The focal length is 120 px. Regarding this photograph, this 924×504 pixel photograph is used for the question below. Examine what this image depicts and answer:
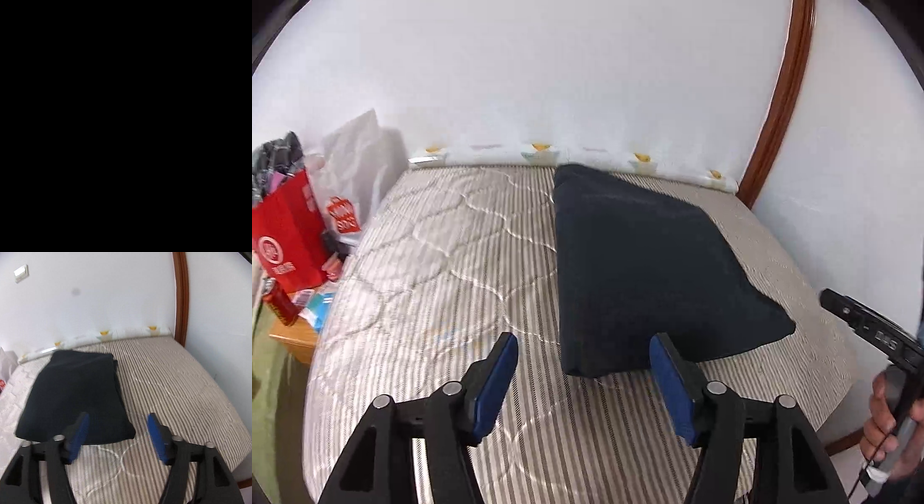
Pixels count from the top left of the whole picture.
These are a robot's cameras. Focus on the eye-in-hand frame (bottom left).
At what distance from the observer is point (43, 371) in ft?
0.974

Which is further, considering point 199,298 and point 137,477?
point 199,298

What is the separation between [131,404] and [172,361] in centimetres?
24.1

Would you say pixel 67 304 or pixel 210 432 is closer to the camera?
pixel 210 432

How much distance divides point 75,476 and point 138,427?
0.163m

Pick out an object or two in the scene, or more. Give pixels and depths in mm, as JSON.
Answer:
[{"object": "patterned strip", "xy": [104, 335], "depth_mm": 542}]

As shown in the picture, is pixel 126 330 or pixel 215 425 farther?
pixel 126 330

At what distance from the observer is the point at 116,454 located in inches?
7.53

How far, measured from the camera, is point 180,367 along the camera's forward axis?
1.258 ft

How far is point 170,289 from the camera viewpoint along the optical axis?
0.480 m

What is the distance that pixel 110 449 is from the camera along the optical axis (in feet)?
0.648

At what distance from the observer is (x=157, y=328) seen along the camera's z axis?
574 mm

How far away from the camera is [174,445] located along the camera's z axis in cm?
6.7

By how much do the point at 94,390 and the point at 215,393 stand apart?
34.0 cm

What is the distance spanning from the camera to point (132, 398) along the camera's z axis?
11.58 inches

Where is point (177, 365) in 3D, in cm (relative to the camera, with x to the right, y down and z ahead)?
(18.0, -4.4, 39.3)

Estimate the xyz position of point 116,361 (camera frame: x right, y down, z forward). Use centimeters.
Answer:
(-3.2, -5.6, 39.3)

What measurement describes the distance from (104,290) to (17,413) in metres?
0.612
